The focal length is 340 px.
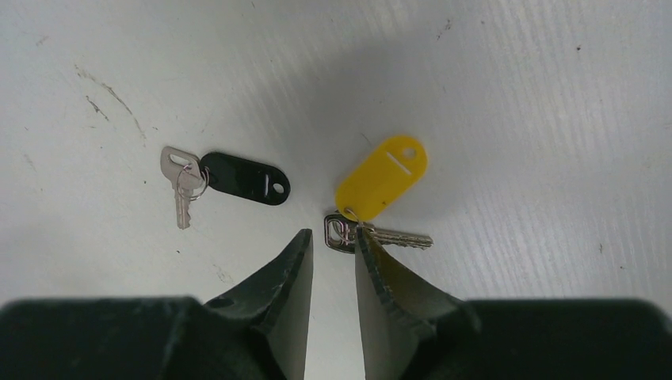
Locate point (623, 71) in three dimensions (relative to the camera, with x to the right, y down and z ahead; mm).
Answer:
(93, -40, 110)

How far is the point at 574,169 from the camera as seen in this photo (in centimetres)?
12.9

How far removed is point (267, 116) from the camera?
0.152m

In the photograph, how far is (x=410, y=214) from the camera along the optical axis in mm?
158

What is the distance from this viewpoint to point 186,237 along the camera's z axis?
8.15 inches

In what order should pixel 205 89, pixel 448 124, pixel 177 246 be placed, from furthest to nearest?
1. pixel 177 246
2. pixel 205 89
3. pixel 448 124

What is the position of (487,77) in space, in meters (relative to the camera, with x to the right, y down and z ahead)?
(0.054, -0.041, 0.122)

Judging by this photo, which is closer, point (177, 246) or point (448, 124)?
point (448, 124)

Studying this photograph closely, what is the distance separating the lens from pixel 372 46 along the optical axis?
0.415 feet

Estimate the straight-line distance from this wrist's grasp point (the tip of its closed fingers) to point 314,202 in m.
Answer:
0.025

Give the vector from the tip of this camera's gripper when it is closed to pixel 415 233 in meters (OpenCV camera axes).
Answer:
(0.039, 0.002, 0.013)

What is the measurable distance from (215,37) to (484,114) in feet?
0.368

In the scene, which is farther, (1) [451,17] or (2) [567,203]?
(2) [567,203]

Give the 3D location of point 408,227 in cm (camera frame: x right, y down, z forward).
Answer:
(3.4, 1.6, 16.2)

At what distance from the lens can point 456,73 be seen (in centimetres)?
12.4

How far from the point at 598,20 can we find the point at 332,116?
9.5 centimetres

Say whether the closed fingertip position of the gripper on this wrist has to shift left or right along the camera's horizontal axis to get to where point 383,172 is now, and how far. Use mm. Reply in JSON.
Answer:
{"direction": "right", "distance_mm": 21}

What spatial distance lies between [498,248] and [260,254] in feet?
0.412

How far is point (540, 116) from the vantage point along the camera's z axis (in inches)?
4.85

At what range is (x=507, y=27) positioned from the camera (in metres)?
0.113

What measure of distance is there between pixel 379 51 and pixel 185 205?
0.444ft

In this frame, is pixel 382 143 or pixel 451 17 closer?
pixel 451 17

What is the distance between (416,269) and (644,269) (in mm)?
94

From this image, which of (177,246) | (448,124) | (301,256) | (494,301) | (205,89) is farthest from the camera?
(177,246)

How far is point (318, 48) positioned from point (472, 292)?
0.445 feet

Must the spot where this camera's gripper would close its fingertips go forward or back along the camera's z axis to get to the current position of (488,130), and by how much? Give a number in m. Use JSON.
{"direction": "back", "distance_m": 0.019}

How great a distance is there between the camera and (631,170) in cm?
12.4
